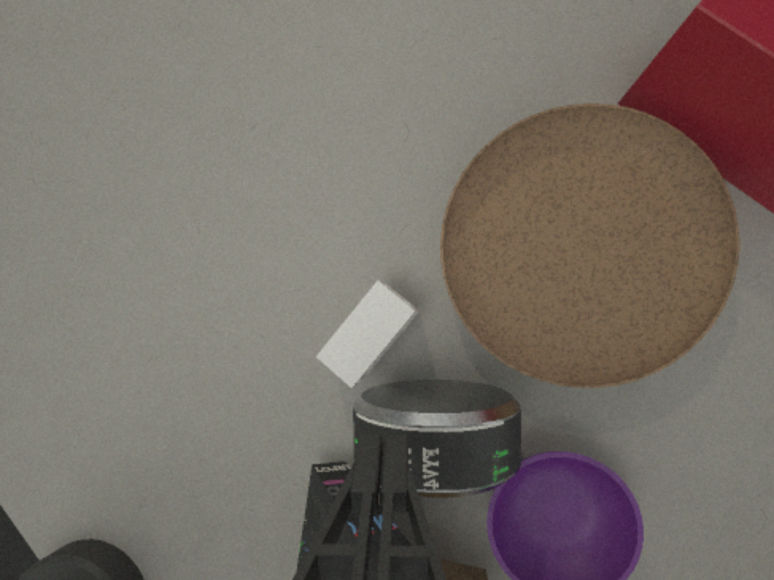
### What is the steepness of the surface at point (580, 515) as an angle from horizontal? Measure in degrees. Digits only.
2

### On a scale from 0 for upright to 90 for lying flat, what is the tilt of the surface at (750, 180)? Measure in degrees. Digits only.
0

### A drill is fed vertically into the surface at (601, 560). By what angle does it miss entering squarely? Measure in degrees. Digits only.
56

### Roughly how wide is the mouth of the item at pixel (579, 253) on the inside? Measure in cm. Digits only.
16

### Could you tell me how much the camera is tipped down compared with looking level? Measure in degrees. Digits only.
80

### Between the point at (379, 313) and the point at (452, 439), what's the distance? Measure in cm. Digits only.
8

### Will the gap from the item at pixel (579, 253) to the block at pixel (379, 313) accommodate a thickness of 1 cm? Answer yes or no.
Yes.

